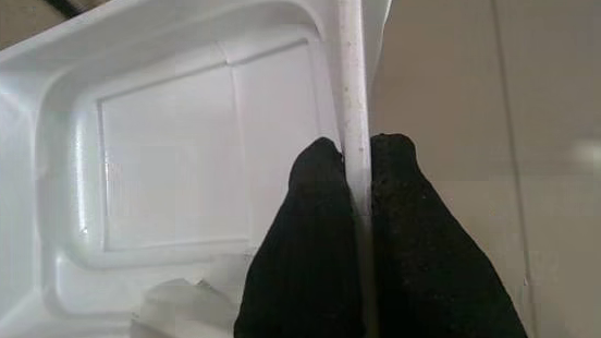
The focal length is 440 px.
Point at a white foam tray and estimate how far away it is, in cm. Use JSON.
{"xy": [144, 128], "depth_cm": 18.0}
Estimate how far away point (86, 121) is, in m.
0.195
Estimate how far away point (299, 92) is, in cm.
14.4
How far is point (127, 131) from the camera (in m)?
0.184
